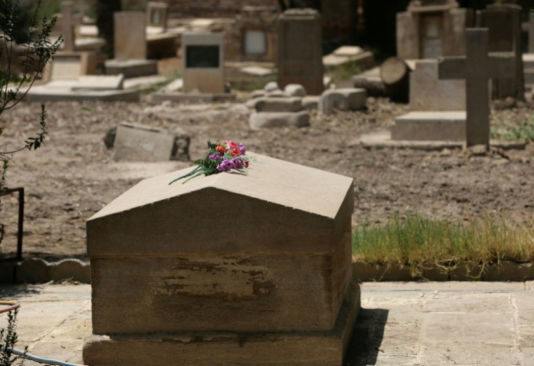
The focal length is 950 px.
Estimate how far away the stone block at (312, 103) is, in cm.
1737.5
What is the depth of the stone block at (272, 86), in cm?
1742.2
